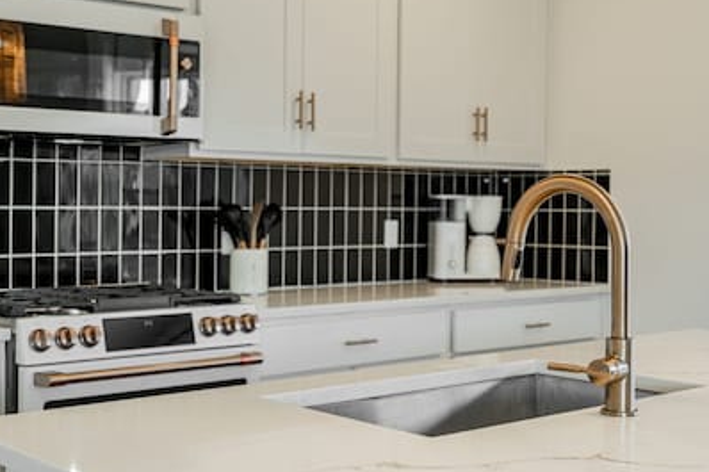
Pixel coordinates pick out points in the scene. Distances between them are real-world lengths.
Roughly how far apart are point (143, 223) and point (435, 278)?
1.25m

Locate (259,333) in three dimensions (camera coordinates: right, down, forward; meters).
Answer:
(-0.28, 0.29, 3.20)

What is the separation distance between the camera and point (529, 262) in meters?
4.70

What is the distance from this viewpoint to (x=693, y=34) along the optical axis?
4.05 meters

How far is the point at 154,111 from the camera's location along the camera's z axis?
3214 mm

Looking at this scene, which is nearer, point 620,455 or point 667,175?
point 620,455

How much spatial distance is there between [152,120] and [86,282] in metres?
0.63

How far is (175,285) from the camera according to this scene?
12.1ft

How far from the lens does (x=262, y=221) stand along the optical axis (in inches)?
149

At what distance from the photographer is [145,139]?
3303 mm

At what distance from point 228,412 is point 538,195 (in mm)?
594

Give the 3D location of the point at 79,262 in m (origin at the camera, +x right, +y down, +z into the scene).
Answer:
(-0.88, 0.09, 3.49)

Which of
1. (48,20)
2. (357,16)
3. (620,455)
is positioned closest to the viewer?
(620,455)

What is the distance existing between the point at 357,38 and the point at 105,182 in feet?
3.29

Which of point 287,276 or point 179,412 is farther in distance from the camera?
point 287,276

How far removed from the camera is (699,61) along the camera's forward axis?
4.04m

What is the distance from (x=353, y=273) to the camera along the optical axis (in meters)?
4.26

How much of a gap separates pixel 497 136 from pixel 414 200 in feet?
1.43

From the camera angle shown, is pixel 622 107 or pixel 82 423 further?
pixel 622 107

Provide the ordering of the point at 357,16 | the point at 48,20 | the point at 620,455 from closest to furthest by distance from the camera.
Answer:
the point at 620,455
the point at 48,20
the point at 357,16

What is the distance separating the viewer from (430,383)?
2.03 metres

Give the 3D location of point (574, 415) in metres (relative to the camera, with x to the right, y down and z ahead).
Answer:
(0.34, 0.28, 1.71)

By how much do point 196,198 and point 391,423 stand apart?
1943mm
